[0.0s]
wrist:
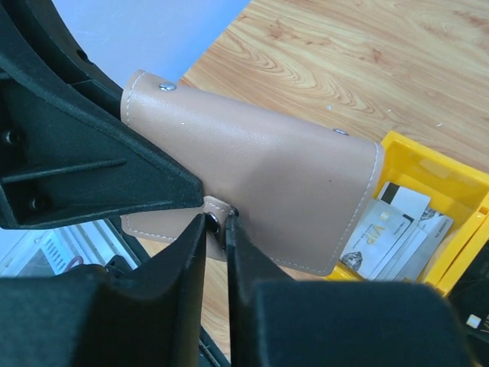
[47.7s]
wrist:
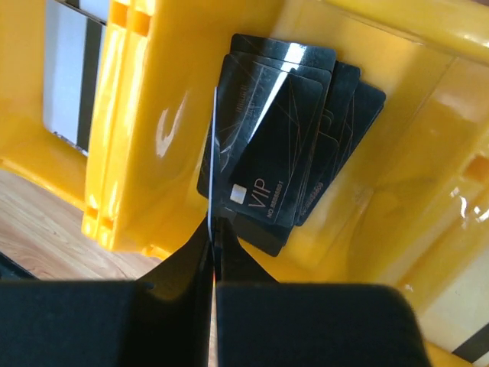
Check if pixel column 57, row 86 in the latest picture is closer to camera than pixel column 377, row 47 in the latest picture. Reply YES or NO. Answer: NO
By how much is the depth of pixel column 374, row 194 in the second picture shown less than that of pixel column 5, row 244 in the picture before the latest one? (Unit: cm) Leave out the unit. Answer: 44.3
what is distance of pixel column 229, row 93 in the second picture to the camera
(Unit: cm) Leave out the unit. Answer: 17.4
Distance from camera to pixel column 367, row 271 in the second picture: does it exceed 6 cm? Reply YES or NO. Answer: YES
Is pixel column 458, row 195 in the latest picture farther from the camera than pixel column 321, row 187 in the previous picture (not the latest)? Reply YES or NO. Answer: NO
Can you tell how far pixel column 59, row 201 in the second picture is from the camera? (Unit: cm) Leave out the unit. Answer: 27.6
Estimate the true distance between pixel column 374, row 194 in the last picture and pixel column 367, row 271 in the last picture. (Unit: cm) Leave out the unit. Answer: 6.0
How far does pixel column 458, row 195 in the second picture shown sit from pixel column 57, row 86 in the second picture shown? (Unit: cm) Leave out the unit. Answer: 22.9
